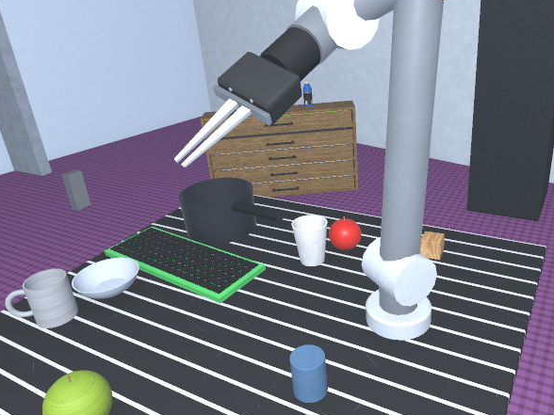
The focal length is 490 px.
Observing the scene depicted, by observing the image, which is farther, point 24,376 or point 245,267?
point 245,267

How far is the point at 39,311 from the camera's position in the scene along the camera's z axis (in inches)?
34.84

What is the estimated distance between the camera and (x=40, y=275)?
923 mm

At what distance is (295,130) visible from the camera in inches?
112.80

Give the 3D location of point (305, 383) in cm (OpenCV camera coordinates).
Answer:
(3.9, 23.7, 65.7)

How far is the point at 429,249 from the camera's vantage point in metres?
0.953

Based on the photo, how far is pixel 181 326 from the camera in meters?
0.860

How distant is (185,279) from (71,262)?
1.831 meters

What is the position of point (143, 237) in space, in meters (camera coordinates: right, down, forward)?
(-0.304, 0.069, 1.142)

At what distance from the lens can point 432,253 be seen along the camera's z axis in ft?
3.124

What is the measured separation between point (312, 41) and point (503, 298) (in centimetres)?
55.1

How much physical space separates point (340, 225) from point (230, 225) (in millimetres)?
253

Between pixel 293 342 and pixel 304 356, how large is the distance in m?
0.120

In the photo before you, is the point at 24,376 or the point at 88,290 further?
the point at 88,290

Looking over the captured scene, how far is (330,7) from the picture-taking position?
0.596 metres

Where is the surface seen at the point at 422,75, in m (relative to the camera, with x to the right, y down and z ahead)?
(0.187, -0.170, 0.612)

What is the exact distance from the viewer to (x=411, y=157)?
2.150ft

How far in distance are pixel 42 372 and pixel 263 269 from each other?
410 millimetres

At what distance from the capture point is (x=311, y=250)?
3.157ft

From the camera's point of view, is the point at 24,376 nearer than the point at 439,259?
Yes

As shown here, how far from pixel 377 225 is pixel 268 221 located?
26.2cm
